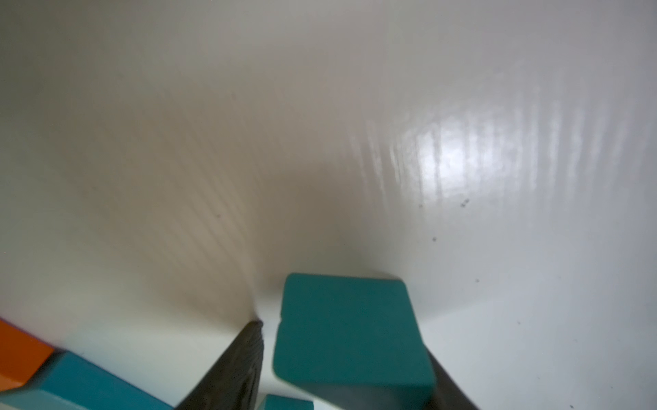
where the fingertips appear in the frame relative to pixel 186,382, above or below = above
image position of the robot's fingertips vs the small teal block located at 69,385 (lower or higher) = higher
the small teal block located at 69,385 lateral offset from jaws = 0.115 m left
